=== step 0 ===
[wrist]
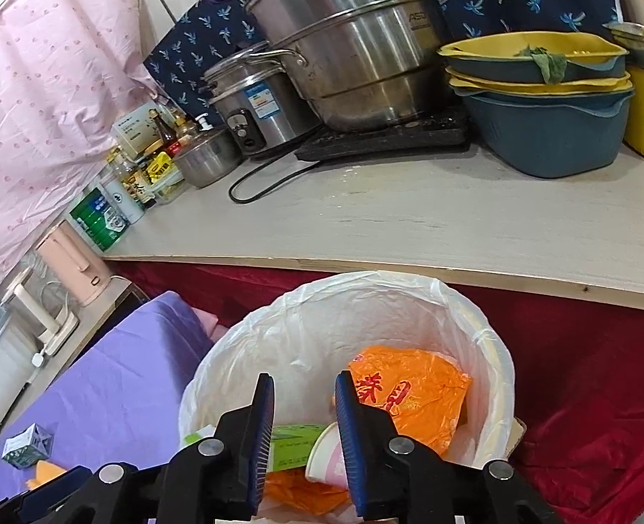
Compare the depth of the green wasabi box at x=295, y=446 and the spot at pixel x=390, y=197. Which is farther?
the spot at pixel x=390, y=197
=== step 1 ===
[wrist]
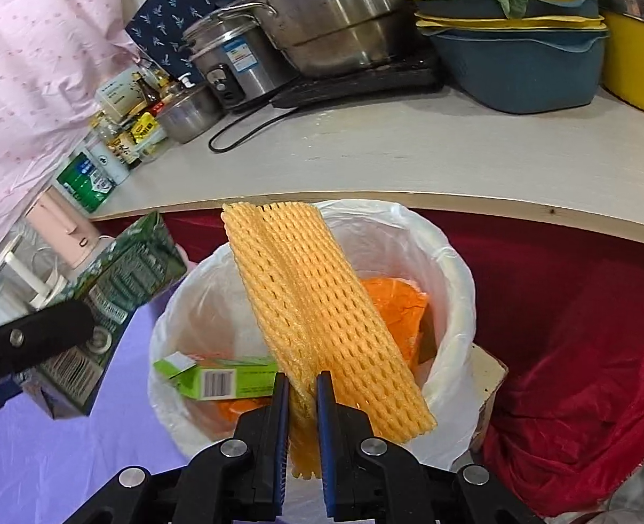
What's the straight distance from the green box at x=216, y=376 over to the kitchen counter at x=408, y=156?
around 25.6 centimeters
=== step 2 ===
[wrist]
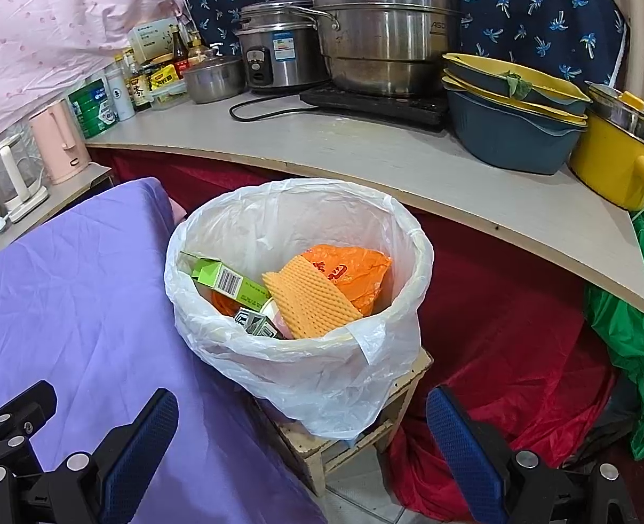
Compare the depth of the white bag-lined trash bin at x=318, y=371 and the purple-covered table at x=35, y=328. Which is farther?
the purple-covered table
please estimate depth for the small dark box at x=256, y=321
around 30.2 centimeters
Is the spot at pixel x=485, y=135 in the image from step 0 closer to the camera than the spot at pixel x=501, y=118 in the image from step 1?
nope
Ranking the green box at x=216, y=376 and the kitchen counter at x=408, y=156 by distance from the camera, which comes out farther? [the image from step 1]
the kitchen counter
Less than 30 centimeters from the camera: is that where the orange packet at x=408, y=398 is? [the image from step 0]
yep
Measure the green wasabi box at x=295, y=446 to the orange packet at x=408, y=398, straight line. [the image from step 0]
around 10.6 centimeters
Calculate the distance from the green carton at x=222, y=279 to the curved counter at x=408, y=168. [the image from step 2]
around 26.6 centimeters
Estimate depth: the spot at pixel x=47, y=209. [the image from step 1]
around 66.6 centimeters
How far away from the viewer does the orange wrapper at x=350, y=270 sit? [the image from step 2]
around 37.7 centimeters
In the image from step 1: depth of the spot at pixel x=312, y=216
around 17.9 centimeters
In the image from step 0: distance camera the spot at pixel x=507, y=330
around 26.1 centimeters
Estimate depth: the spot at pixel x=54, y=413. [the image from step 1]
around 10.2 centimeters
